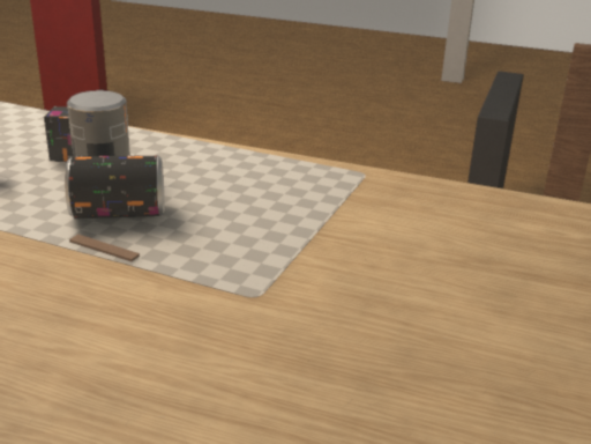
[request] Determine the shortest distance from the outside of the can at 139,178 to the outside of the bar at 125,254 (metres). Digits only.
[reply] 0.028
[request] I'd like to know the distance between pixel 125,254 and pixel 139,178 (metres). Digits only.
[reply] 0.098
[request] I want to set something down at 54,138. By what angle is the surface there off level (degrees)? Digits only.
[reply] 90
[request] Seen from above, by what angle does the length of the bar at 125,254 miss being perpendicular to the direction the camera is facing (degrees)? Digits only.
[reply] 27
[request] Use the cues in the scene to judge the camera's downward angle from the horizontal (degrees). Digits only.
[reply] 27
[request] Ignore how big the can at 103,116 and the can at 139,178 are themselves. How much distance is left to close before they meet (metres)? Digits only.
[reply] 0.041
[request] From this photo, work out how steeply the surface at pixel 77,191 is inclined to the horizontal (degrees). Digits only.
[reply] 72
